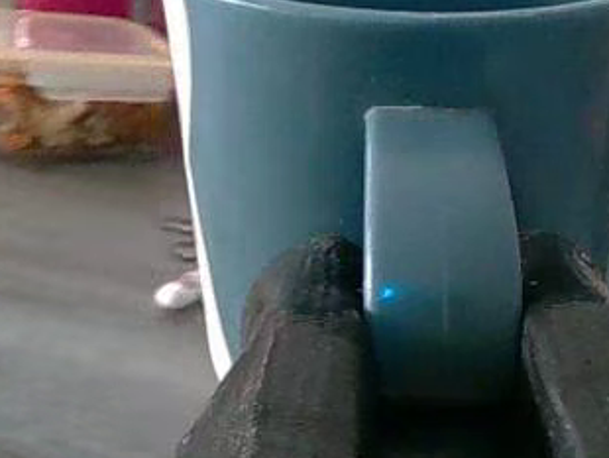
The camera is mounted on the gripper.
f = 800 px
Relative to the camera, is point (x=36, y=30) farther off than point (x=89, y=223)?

Yes.

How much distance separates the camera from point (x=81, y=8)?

22.8 inches.

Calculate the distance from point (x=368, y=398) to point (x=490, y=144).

1.3 inches.

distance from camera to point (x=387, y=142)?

3.4 inches.

